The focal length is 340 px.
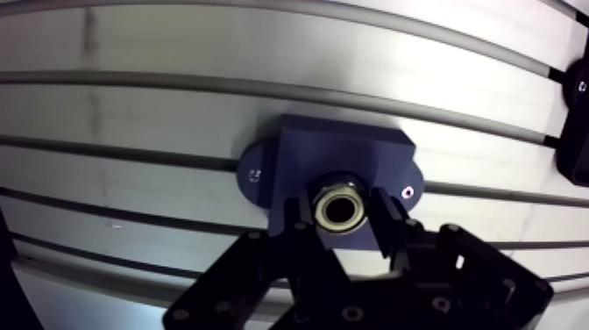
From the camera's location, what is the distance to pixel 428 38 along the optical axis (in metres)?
0.173

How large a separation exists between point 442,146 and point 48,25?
26.7 centimetres

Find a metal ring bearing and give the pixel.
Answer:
(339, 210)

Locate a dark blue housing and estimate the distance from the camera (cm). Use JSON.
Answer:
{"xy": [346, 158], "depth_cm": 17.9}

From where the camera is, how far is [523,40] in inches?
6.53

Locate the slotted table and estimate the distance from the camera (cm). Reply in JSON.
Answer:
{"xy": [175, 45], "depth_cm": 17.3}

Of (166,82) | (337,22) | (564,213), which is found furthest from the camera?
(564,213)

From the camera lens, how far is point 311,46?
0.174 m

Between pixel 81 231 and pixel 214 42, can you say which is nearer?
pixel 214 42

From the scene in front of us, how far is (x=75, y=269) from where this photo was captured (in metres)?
0.255

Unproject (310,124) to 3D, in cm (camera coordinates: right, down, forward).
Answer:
(1.6, -2.4, 18.1)

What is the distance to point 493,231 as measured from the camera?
0.235 meters

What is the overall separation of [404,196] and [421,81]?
0.240ft

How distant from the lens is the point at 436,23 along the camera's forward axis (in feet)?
0.543

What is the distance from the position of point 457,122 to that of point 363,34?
8.8 cm

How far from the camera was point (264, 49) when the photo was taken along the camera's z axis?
175mm

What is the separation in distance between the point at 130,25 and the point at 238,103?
8.0 cm

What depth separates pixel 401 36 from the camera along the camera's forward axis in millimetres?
171

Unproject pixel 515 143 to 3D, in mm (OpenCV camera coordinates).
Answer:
(169, -18, 199)
